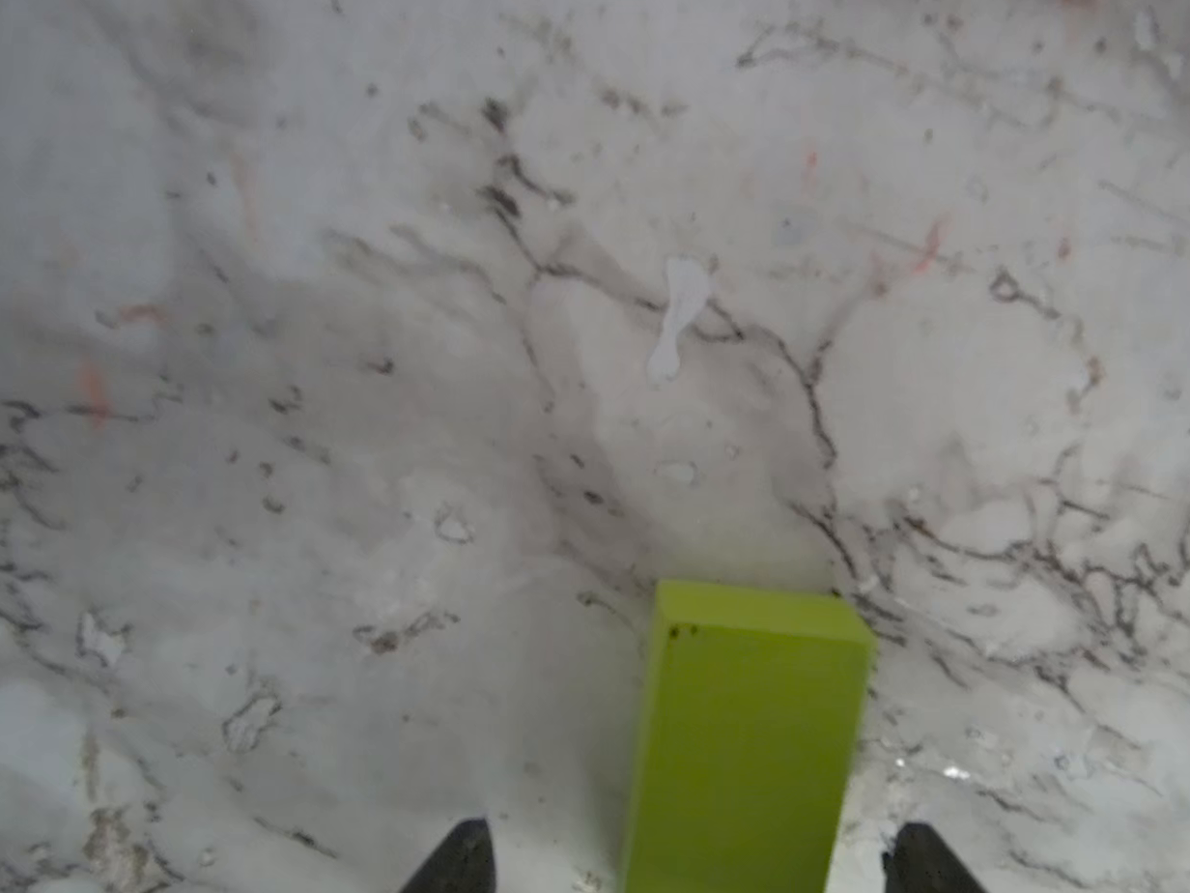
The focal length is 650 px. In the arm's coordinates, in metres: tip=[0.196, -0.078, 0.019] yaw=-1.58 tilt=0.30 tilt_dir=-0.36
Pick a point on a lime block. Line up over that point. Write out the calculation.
Lime block: pixel (737, 794)
Spot straight below the gripper: (687, 848)
Gap right in the picture ≈ 0.007 m
Gap up in the picture ≈ 0.010 m
Picture right, in the arm's axes = (cos(yaw), sin(yaw)) = (cos(-1.58), sin(-1.58)) = (-0.009, -1.000)
Picture up, in the arm's axes = (-sin(yaw), cos(yaw)) = (1.000, -0.009)
Move = gap right * picture right + gap up * picture up = 0.007 * (-0.009, -1.000) + 0.010 * (1.000, -0.009) = (0.010, -0.007) m
Goal = tip + move = (0.196, -0.078) + (0.010, -0.007) = (0.206, -0.085) m
Distance to move = sqrt(0.010^2 + (-0.007)^2) = 0.012 m
Already lined up (within 0.02 m)? 0.012 < 0.02, so yes
